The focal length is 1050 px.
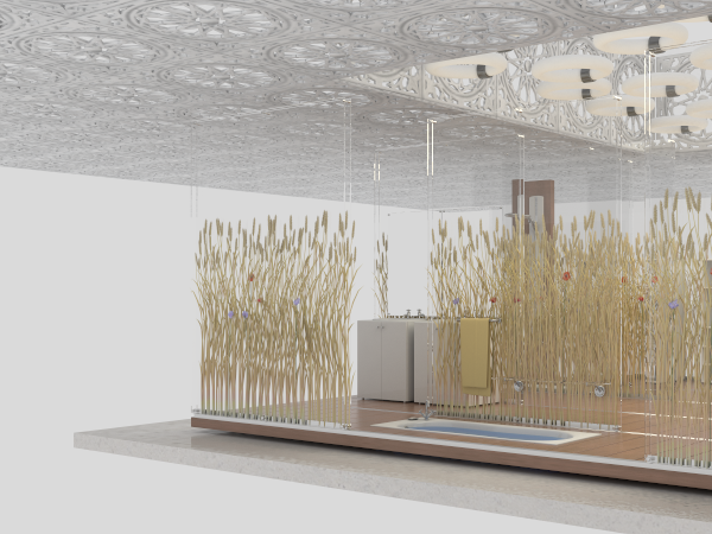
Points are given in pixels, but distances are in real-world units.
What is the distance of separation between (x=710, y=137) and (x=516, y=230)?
249 centimetres

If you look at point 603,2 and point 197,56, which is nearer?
point 603,2

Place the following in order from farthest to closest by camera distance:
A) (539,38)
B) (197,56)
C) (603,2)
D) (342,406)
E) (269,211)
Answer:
(269,211)
(342,406)
(197,56)
(539,38)
(603,2)

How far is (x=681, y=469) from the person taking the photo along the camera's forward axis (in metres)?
6.45

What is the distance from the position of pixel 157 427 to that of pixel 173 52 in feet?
12.2

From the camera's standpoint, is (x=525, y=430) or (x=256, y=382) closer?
(x=525, y=430)

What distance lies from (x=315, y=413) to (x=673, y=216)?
10.9 ft

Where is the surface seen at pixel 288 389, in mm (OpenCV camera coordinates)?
(-548, 1005, 8588)

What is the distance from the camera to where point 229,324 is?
9054mm

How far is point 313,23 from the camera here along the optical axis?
6741 mm

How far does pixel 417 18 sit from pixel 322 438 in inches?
136

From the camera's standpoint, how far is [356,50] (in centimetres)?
750

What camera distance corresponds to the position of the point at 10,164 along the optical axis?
46.2 feet

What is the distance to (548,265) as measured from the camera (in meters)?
8.48

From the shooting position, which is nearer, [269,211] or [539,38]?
[539,38]

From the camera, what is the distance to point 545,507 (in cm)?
628

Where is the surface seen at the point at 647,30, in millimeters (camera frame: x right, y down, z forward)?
(2167, -1759, 7855)

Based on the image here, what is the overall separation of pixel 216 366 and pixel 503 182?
2929 millimetres

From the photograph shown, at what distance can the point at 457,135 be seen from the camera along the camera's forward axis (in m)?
9.08

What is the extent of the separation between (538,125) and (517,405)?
7.54 feet

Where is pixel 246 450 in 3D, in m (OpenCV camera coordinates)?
(-0.87, 1.45, 8.27)

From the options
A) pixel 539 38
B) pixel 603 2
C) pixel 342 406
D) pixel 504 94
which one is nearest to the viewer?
pixel 603 2

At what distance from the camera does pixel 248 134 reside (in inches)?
352
